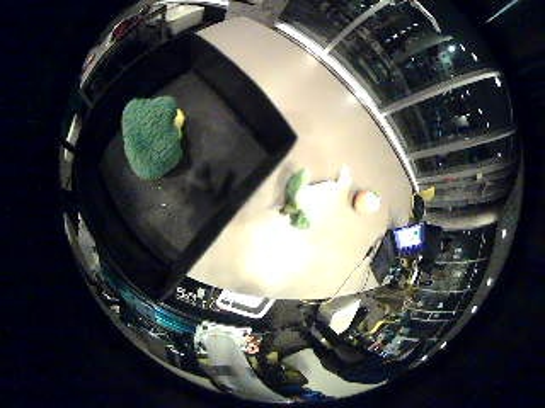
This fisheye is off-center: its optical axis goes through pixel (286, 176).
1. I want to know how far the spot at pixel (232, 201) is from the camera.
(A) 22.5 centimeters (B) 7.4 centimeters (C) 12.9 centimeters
A
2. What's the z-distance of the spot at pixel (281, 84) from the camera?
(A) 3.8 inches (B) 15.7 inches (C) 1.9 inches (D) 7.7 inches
B
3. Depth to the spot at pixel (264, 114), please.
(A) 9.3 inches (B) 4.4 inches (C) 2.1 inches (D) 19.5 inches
A
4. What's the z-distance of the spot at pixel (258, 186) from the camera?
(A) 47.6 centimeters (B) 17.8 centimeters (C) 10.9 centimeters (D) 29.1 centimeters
B
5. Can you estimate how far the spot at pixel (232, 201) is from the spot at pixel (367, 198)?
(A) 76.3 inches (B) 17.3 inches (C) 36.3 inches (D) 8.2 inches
B
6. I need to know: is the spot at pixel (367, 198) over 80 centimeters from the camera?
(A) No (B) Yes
A
